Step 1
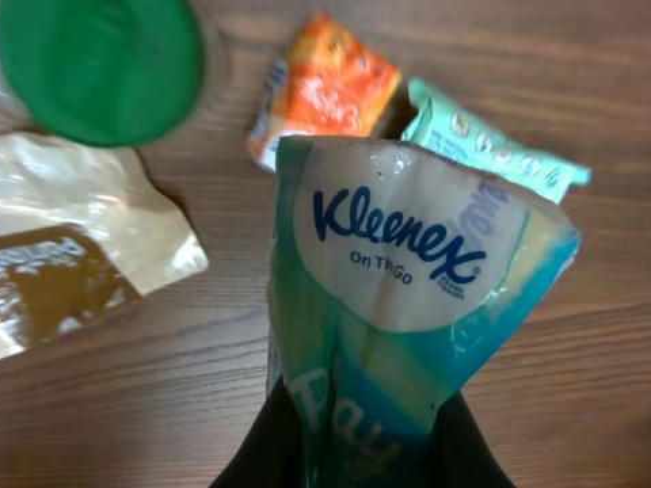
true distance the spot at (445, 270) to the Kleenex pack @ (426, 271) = 0.003 metres
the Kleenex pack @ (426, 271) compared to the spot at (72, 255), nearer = The Kleenex pack @ (426, 271)
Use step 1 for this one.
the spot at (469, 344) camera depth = 0.063 metres
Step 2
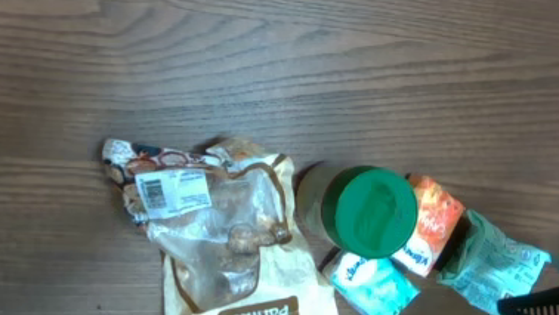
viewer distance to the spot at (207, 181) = 0.345 metres
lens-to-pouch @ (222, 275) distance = 0.361 metres
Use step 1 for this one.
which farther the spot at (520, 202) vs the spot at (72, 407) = The spot at (72, 407)
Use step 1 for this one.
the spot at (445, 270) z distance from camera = 0.061 metres
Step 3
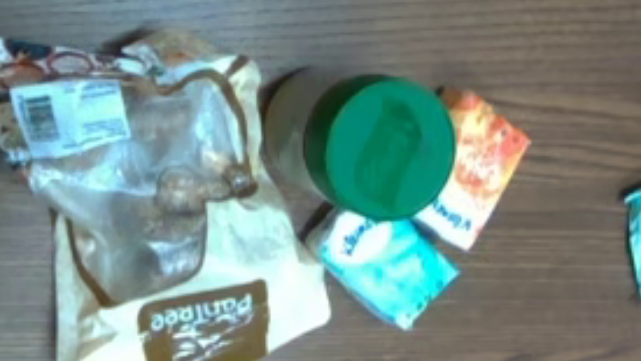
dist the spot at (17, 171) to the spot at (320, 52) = 0.174 metres
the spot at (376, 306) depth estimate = 0.433 metres
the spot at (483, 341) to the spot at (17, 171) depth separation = 0.134 metres
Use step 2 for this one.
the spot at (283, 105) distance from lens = 0.407 metres
